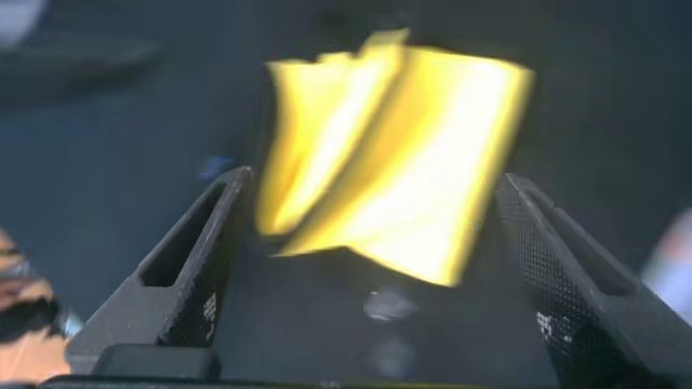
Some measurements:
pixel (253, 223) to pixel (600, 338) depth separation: 23.2 centimetres
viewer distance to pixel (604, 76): 22.8 centimetres
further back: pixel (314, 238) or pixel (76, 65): pixel (76, 65)
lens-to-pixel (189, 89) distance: 34.7 centimetres
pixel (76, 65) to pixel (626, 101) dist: 53.1 centimetres
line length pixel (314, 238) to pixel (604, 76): 22.9 centimetres
